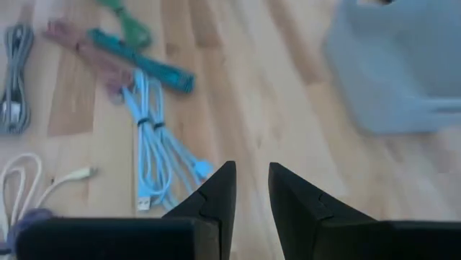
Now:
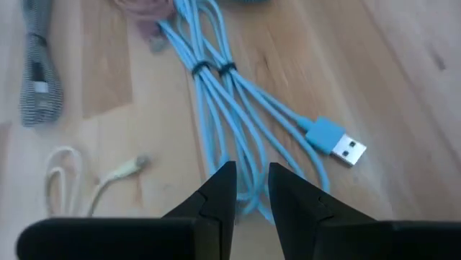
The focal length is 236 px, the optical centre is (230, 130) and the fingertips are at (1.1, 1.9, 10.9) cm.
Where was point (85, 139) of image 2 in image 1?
[46, 151]
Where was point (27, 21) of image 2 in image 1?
[10, 57]
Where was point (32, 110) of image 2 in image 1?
[5, 125]
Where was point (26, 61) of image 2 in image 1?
[6, 87]
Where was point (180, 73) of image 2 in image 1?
[129, 122]
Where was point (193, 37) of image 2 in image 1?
[142, 103]
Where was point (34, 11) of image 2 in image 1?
[20, 50]
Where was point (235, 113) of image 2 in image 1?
[159, 151]
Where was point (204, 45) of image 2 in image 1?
[148, 109]
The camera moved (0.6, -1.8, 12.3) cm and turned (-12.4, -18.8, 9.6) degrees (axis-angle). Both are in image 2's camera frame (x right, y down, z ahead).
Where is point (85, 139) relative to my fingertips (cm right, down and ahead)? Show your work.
Same point in image 1: (46, 151)
Lens distortion: small
With the camera's turn undone = (46, 151) rotated by (12.4, 18.8, -9.6) degrees = (150, 120)
Parallax in x = 150 - 85 = 65 px
Pixels from centre = 150 - 230 = -80 px
Depth = (focal length × move right - pixels from centre × move ahead) / parallax = (236 × 0.6 - (-80) × 12.3) / 65 = (141.6 - (-984)) / 65 = 1125.6 / 65 = 17.3 cm
Right of the camera = (x - centre x) × depth / focal length = (85 - 230) × 17.3 / 236 = -10.6 cm
Down from the camera = (y - centre y) × depth / focal length = (139 - 130) × 17.3 / 236 = 0.7 cm
Offset = (right, down, depth) - fingertips = (-10.6, 0.7, 17.3) - (1.1, 1.9, 10.9) = (-11.7, -1.2, 6.4) cm
Between the fingers? no
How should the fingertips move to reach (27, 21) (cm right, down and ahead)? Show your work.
Same point in image 1: (10, 57)
Lens distortion: small
With the camera's turn undone = (10, 57) rotated by (12.4, 18.8, -9.6) degrees = (104, 47)
Parallax in x = 104 - 27 = 77 px
Pixels from centre = 104 - 230 = -126 px
Depth = (focal length × move right - pixels from centre × move ahead) / parallax = (236 × 0.6 - (-126) × 12.3) / 77 = (141.6 - (-1549.8)) / 77 = 1691.4 / 77 = 22.0 cm
Right of the camera ≈ -19.2 cm
Down from the camera ≈ -10.2 cm
Offset = (right, down, depth) - fingertips = (-19.2, -10.2, 22.0) - (1.1, 1.9, 10.9) = (-20.3, -12.1, 11.1) cm
Between the fingers? no
